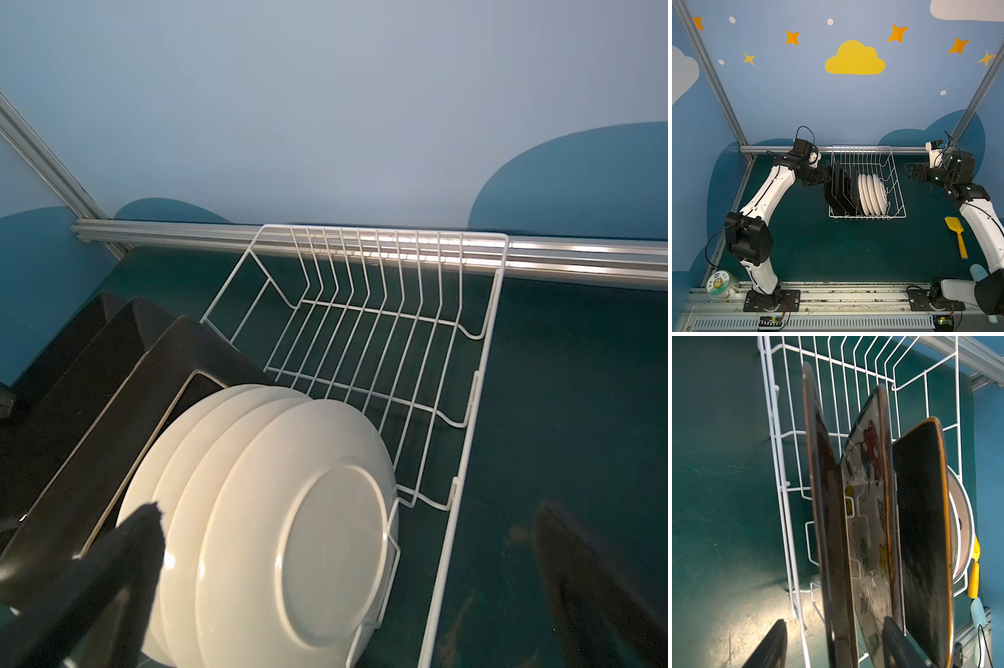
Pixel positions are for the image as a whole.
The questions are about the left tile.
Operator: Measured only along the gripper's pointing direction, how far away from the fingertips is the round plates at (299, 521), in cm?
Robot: Moving straight along its axis, the tool tip reaches the level of the round plates at (299, 521) after 10.4 centimetres.
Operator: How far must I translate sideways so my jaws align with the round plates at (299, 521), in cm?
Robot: The left-right offset of the round plates at (299, 521) with respect to the end effector is 2.5 centimetres to the left.
